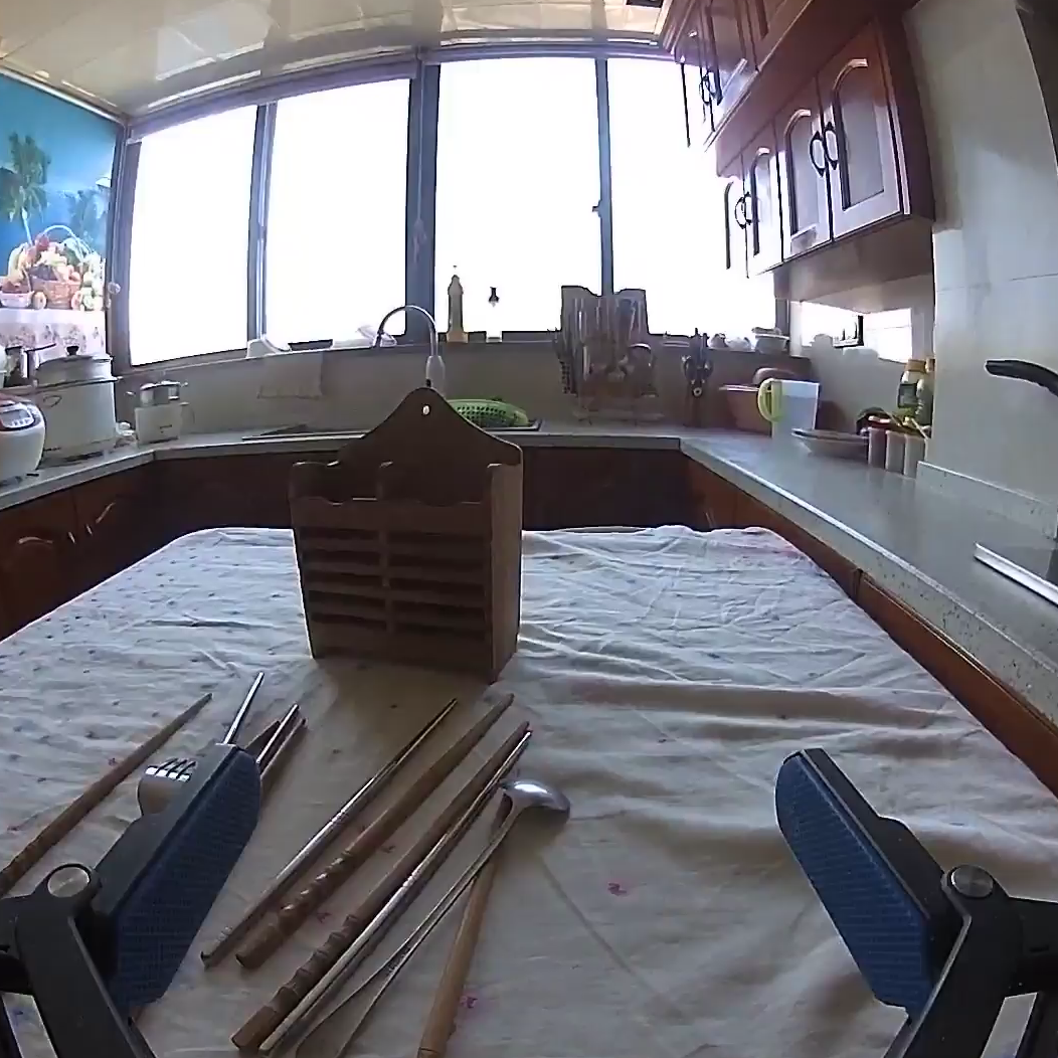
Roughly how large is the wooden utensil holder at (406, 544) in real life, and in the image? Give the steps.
Real span ≈ 19.1 cm
Edges: (401, 662), (409, 394)
Span in pixels = √((409 - 401)² + (662 - 394)²) = 268 px
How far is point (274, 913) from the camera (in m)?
0.206
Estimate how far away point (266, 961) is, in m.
0.182
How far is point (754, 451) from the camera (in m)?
1.206
